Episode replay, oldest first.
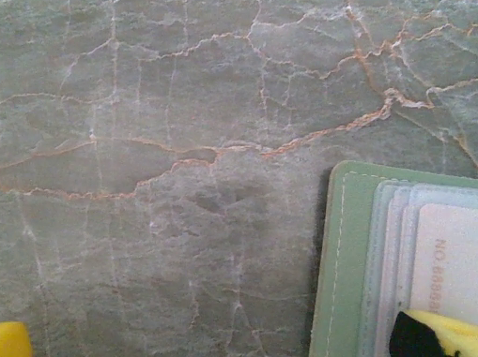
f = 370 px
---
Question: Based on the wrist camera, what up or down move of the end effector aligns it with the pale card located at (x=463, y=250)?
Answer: Estimate: 1.8 centimeters up.

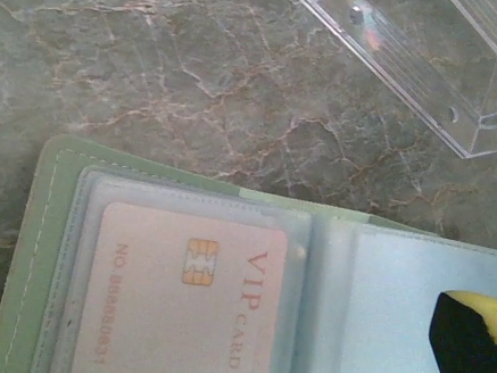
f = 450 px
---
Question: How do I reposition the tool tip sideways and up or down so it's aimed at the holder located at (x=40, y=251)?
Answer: 3.9 centimeters left and 0.7 centimeters up, roughly.

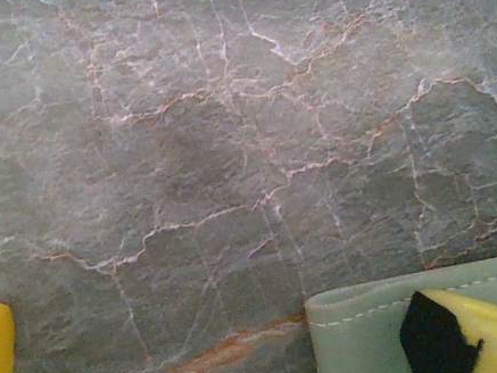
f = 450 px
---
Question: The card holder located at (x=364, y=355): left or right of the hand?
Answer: The answer is right.

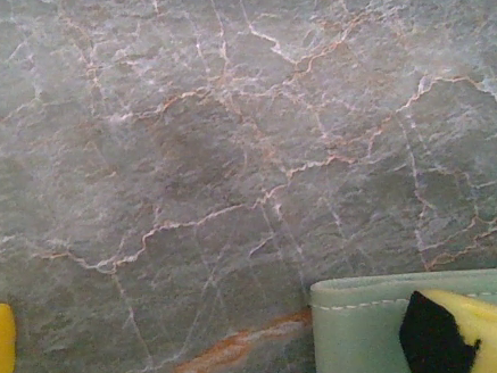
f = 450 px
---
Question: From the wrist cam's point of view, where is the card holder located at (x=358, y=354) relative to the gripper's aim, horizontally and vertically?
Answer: Shift it 3.2 centimeters right and 0.8 centimeters down.

